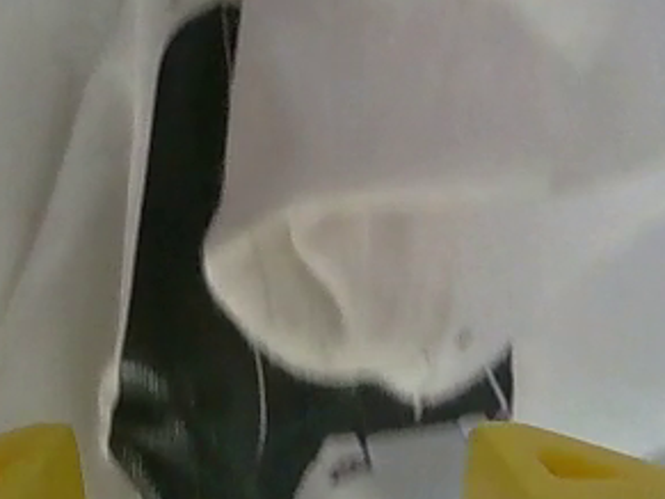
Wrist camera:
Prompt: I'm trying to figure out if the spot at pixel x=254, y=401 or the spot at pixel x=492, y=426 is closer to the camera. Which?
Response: the spot at pixel x=492, y=426

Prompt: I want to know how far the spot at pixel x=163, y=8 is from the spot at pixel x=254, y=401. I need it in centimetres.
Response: 5.2 cm

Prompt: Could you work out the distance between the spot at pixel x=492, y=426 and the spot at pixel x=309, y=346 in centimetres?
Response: 2.9 cm

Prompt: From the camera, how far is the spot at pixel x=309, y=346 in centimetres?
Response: 11.4 cm

